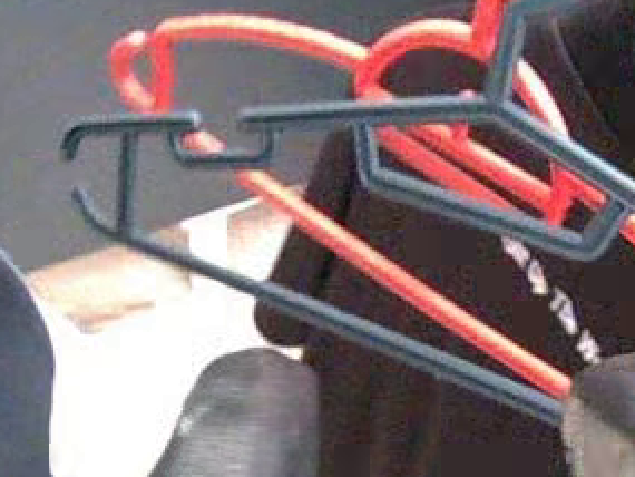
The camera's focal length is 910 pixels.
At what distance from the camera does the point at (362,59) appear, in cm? 33 centimetres
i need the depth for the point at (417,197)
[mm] 280 millimetres
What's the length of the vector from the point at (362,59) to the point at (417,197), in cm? 7 centimetres
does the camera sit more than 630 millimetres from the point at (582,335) No
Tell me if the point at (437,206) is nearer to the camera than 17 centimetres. No
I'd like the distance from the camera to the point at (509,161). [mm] 312 millimetres
